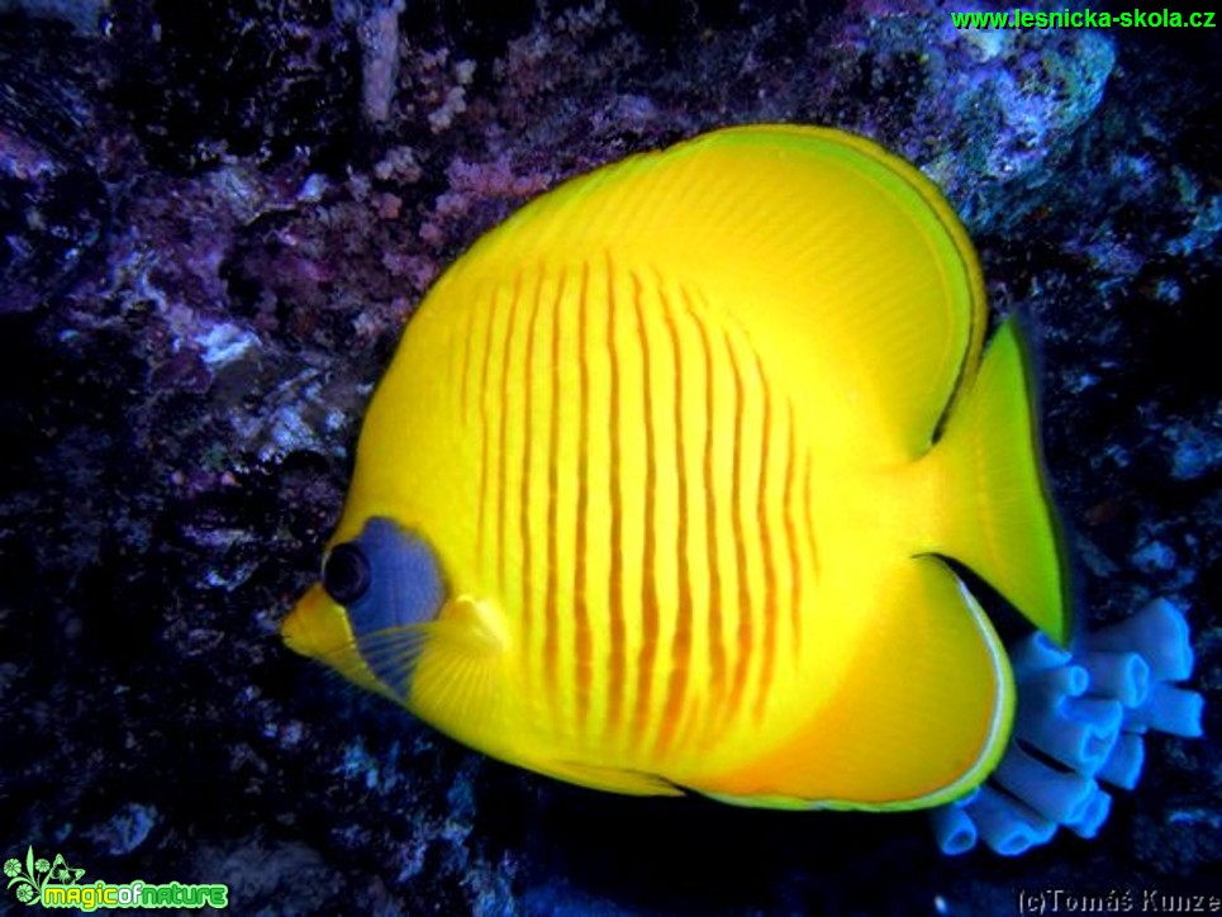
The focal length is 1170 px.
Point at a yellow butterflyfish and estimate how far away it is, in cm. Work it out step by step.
Pixel: (707, 486)
Opposite edges: (289, 619), (1030, 404)
Size in pixels = √((1030 − 289)² + (619 − 404)²) = 772 px
Physical size ≈ 19.0 cm
Distance = focal length × physical size / size in pixels = 1170 × 19.0 / 772 = 28.8 cm
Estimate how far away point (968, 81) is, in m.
0.368
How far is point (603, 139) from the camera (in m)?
0.370
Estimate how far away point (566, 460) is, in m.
0.281
